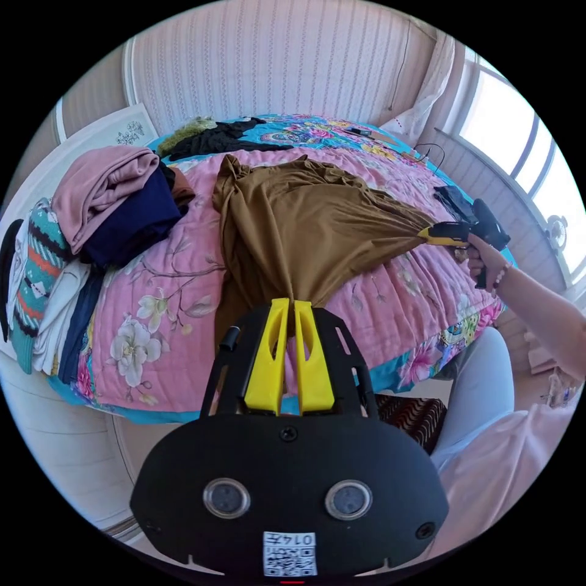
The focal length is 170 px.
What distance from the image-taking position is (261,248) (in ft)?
0.94

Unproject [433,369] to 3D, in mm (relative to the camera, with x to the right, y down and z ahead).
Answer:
(325, 164, 302)

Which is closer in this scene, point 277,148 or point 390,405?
point 390,405

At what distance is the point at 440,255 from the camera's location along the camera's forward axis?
0.36 metres

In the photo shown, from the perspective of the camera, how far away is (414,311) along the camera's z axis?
29.4 centimetres

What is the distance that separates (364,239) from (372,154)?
74.4 centimetres

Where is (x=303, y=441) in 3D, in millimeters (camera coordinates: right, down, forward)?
(3, 45, 43)

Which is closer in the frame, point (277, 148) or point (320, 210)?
point (320, 210)

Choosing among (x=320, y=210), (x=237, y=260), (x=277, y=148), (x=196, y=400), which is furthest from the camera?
(x=277, y=148)

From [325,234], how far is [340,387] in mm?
315

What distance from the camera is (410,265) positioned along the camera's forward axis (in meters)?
0.34

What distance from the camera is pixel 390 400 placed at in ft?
1.46

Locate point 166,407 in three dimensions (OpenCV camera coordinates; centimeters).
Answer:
(-21.8, 18.4, 20.7)

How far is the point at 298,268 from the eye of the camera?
0.958 feet

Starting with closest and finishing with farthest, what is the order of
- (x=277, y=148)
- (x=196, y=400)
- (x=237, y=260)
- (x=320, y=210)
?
(x=196, y=400) < (x=237, y=260) < (x=320, y=210) < (x=277, y=148)

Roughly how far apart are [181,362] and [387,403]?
570mm

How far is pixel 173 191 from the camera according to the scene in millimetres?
309

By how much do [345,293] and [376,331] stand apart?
3.33 inches

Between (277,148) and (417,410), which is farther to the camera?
(277,148)

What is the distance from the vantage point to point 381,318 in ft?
0.93

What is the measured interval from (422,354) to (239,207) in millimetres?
492

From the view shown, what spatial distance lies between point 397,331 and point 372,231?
227 millimetres

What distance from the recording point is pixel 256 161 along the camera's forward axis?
488mm
